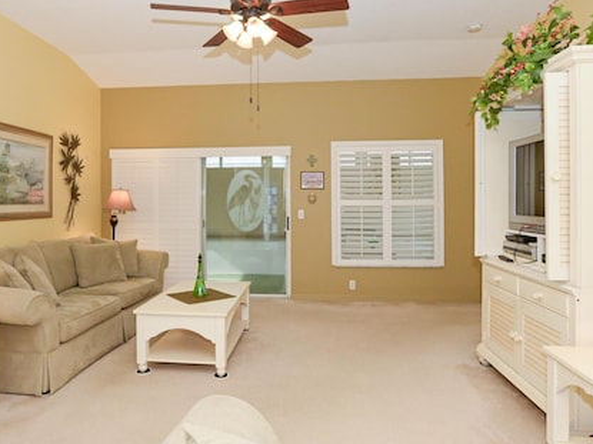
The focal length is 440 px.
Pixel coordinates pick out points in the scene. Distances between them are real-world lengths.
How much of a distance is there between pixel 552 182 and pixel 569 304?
641 millimetres

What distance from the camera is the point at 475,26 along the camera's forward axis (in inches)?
166

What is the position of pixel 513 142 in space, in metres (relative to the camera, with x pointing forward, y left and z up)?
(3.44, -1.63, 0.61)

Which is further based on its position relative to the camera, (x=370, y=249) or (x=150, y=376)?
(x=370, y=249)

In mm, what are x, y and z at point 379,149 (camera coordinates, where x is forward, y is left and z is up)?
(5508, -1009, 912)

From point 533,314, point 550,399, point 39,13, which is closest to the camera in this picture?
point 550,399

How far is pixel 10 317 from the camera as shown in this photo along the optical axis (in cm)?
257

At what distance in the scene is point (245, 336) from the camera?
407 centimetres

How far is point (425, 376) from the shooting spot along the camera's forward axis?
10.8 feet

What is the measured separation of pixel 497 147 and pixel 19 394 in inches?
149

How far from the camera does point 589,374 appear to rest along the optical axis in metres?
1.97

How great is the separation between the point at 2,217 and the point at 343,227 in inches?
146

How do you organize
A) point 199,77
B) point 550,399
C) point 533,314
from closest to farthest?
point 550,399 → point 533,314 → point 199,77

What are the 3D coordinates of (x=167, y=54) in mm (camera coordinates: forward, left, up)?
(4851, 1483, 1922)

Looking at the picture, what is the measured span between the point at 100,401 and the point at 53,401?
0.97ft

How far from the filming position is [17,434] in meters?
2.29

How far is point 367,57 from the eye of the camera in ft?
16.3

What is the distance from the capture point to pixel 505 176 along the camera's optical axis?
351 centimetres

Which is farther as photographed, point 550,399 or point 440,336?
point 440,336

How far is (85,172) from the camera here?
5.20m

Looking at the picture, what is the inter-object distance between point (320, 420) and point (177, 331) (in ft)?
5.85

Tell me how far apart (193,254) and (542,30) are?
4.36m
